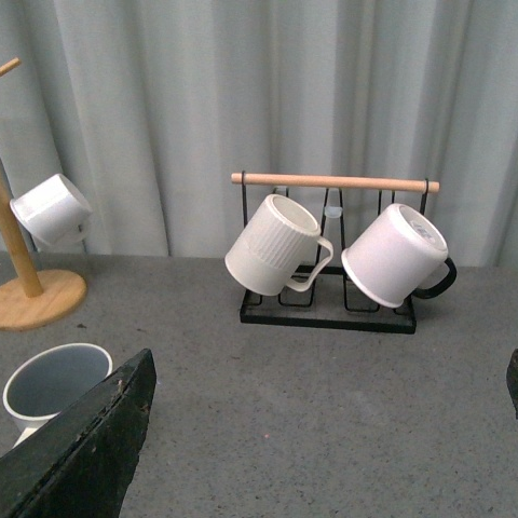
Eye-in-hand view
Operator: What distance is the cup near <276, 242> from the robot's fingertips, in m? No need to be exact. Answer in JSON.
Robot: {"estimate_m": 0.38}
